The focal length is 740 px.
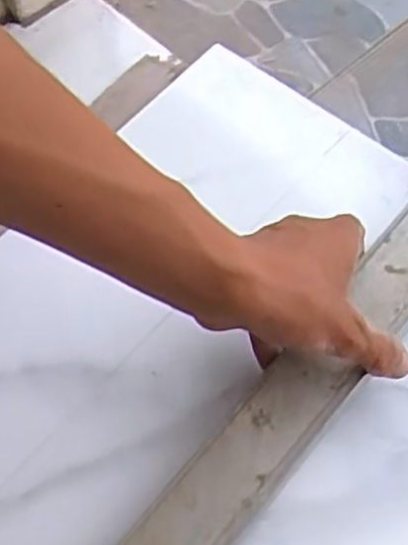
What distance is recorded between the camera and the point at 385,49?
28.46 inches

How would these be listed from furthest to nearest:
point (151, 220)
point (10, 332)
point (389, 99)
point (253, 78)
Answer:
point (389, 99)
point (253, 78)
point (10, 332)
point (151, 220)

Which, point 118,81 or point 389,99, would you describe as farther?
point 389,99

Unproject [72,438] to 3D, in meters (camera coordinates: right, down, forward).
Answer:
(-0.082, 0.103, 0.456)

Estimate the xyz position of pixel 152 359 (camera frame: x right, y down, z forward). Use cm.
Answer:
(-3.4, 5.6, 47.5)

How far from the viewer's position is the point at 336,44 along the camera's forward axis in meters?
0.728

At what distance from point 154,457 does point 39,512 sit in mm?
76

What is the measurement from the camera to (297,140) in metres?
0.555

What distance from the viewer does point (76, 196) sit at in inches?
11.83

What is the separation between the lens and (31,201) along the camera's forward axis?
30.0cm

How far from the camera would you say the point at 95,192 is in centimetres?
30.2

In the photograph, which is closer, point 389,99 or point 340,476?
point 340,476

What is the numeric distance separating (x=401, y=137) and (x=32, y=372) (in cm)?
39.2

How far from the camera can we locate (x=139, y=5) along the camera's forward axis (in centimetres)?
75.0

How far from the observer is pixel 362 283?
1.535 ft

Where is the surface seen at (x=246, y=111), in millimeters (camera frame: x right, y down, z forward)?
(31, -119, 560)

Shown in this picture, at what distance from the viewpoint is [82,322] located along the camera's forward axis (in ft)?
1.597

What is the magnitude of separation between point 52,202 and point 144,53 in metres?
0.345

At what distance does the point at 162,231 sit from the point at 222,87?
0.276 m

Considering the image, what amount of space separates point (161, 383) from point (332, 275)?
0.465 ft

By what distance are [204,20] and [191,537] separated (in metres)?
0.519

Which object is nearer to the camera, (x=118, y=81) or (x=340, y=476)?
(x=340, y=476)

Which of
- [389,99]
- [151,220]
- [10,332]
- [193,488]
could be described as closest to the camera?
[151,220]
